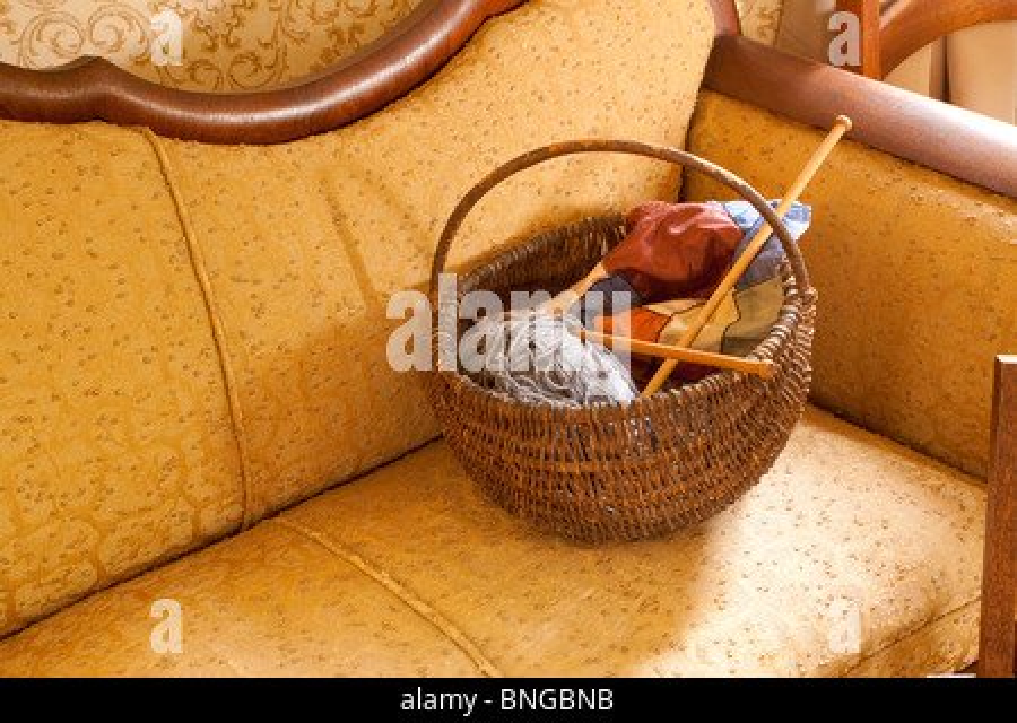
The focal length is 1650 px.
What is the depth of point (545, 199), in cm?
163.4
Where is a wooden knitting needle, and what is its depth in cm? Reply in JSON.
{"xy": [751, 251], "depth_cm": 150.0}
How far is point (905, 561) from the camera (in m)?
1.43
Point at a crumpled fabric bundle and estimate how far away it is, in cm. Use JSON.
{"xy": [688, 281], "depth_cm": 158.6}
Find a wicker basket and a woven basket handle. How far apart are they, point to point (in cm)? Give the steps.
Wicker basket: at (638, 434), depth ≈ 133.2 cm
Woven basket handle: at (618, 150), depth ≈ 141.9 cm
Gap in the image plane ≈ 24.2 cm
Depth gap = 141.9 − 133.2 = 8.7 cm
Straight-line distance = √(gap in the image plane² + depth gap²) = √(24.2² + 8.7²) = 25.7 cm
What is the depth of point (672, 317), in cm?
152.6
